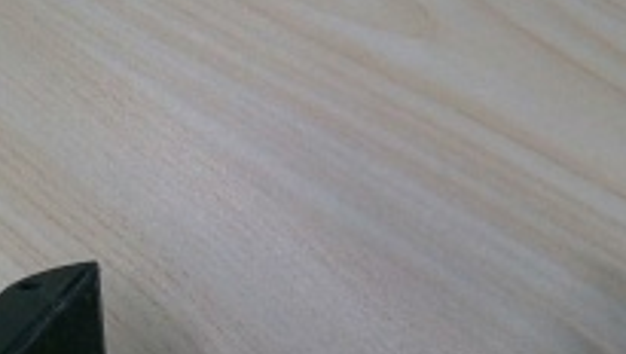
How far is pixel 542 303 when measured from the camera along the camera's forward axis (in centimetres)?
11.1

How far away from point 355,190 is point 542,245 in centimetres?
3.4

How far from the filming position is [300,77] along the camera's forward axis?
0.139 metres

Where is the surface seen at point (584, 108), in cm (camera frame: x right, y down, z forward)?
(5.4, -1.3, 13.5)

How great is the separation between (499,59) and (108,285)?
0.091m

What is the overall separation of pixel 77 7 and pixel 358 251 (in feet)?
0.280

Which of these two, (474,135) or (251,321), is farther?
(474,135)

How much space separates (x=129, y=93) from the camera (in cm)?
13.6

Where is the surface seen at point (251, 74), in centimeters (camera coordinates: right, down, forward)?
(-1.3, -2.1, 13.9)

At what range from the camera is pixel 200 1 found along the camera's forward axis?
0.496 ft

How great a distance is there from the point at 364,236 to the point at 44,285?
5.9cm

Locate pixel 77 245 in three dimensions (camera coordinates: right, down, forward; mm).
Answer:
(-42, 12, 116)

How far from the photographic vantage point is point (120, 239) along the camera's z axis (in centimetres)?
11.7

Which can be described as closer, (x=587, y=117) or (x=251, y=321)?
(x=251, y=321)

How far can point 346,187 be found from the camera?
12.4 centimetres

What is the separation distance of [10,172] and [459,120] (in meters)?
0.087

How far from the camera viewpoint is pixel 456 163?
12.7 cm

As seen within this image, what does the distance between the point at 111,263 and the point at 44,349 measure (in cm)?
4.8

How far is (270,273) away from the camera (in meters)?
0.114

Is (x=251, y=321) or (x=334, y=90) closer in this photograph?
(x=251, y=321)

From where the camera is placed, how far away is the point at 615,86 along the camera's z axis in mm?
138
